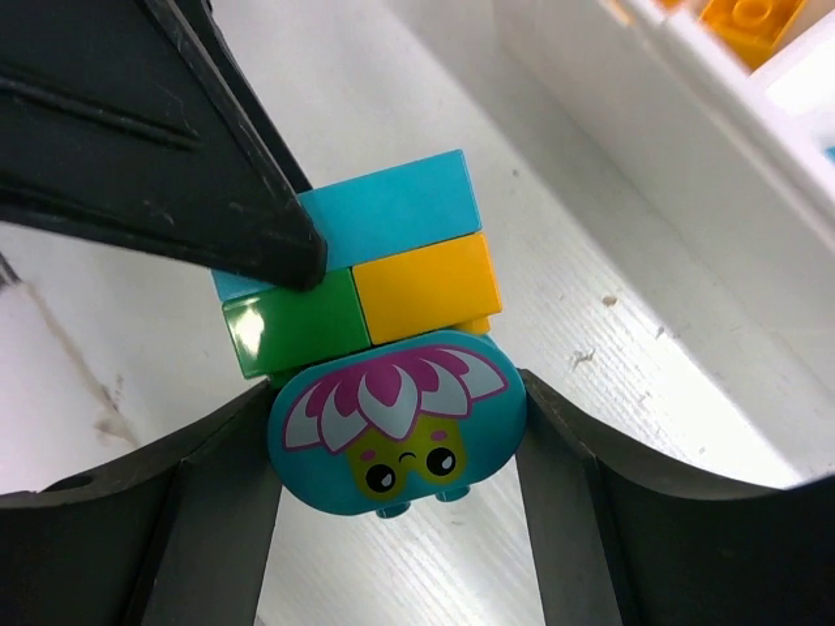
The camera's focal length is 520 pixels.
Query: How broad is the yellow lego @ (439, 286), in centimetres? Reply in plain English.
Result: The estimated width of the yellow lego @ (439, 286) is 1.8 centimeters.
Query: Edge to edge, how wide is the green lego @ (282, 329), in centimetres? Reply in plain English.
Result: Width-wise, the green lego @ (282, 329) comes in at 1.8 centimeters.
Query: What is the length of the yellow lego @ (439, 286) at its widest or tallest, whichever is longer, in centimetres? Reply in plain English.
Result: The overall length of the yellow lego @ (439, 286) works out to 3.0 centimeters.
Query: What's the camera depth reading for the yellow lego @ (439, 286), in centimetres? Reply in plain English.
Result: From where the picture was taken, the yellow lego @ (439, 286) is about 11.6 centimeters away.
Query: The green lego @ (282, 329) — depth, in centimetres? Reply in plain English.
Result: The estimated depth of the green lego @ (282, 329) from the camera is 11.8 centimeters.
